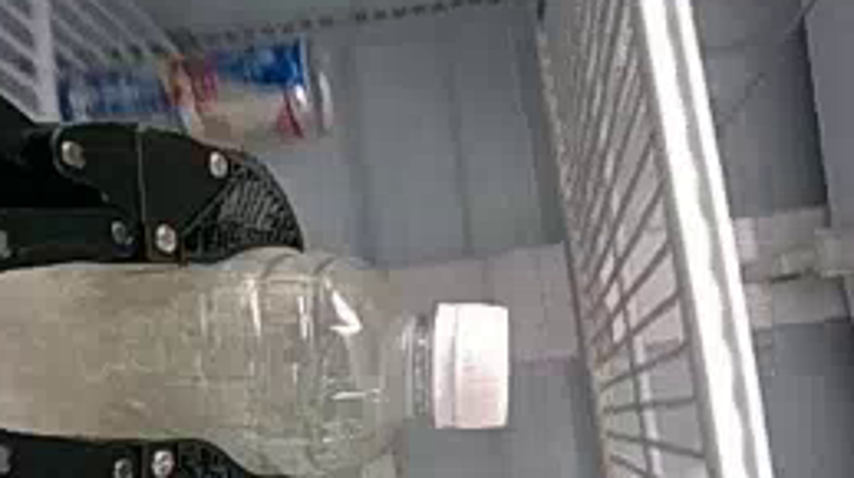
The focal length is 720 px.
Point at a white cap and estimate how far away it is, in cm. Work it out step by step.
Position in the image: (473, 364)
Endpoints: (469, 304), (469, 426)
Span in the image = 426 - 304 = 122 px
Actual span ≈ 2.8 cm
Depth = focal length * actual span / span in the image = 720 * 2.8 / 122 = 16.5 cm
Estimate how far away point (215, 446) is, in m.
0.150
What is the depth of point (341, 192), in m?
0.553
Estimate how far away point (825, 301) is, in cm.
52.2
